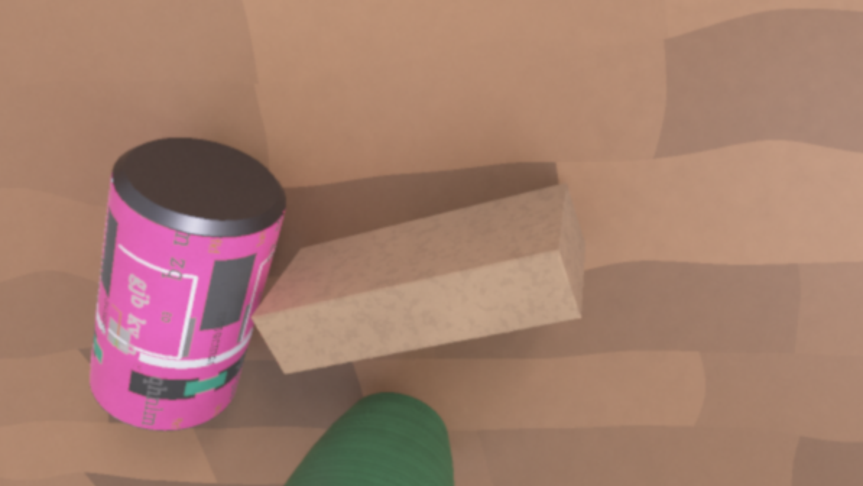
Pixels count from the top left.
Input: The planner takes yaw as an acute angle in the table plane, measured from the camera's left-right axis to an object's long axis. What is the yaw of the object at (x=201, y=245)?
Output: 70 deg
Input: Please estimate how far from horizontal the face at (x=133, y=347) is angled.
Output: 5 deg
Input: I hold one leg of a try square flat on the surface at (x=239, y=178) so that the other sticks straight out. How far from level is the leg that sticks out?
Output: 0 deg
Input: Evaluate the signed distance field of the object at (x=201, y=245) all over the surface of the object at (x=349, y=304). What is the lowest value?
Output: 0.5 cm
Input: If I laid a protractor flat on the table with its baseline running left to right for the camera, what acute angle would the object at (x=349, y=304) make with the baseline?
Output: 21 deg
